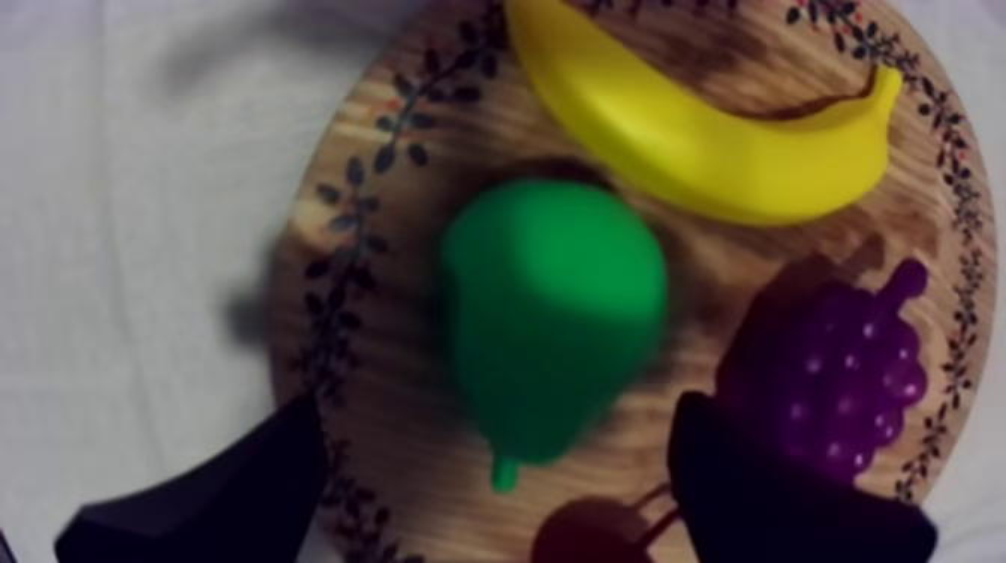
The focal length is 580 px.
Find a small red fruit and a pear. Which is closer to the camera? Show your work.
Small red fruit: at (592, 532), depth ≈ 20.2 cm
Pear: at (553, 306), depth ≈ 13.8 cm
Comparison: 13.8 < 20.2
Answer: pear
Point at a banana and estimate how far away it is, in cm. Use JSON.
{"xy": [705, 129], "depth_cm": 14.5}
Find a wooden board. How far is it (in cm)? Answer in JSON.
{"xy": [375, 358], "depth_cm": 17.5}
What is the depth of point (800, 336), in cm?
16.8
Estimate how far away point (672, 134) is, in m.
0.144
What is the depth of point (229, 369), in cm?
17.6
